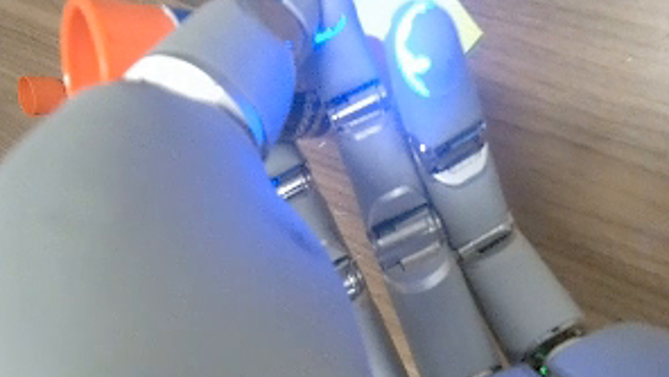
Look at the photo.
Q1. the depth at pixel (x=435, y=138)?
A1. 109 mm

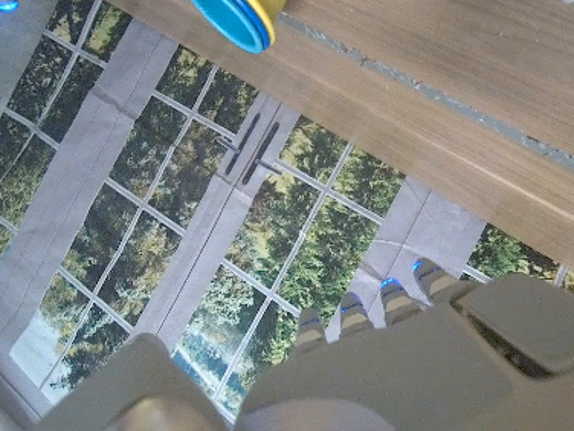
Q2. the depth at pixel (x=164, y=277)?
A2. 690 mm

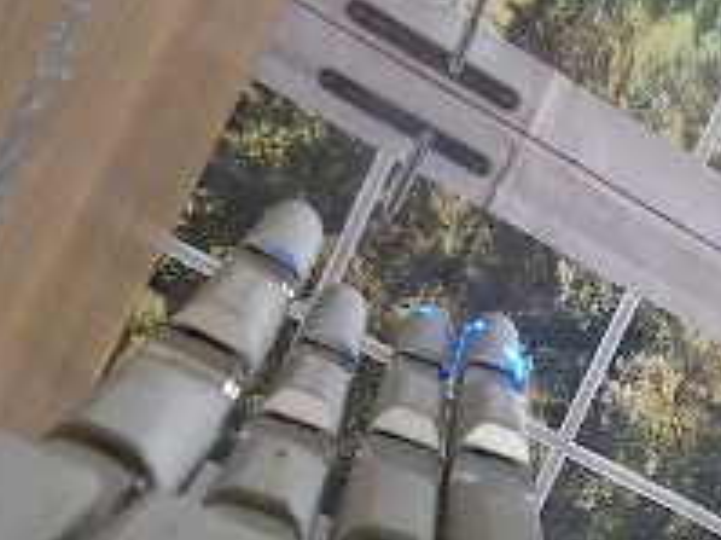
Q3. the depth at pixel (x=614, y=309)?
A3. 556 mm

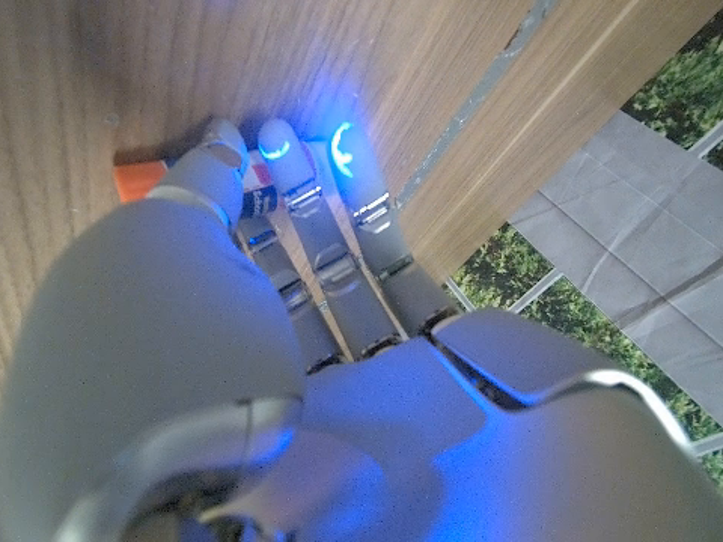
Q4. the depth at pixel (x=416, y=100)?
A4. 153 mm

